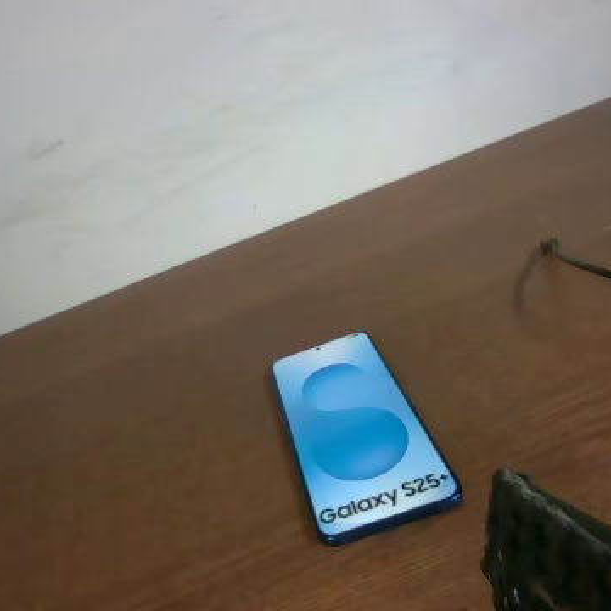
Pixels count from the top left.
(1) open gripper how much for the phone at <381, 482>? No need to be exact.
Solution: 7 cm
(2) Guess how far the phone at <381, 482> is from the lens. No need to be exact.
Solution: 29 cm
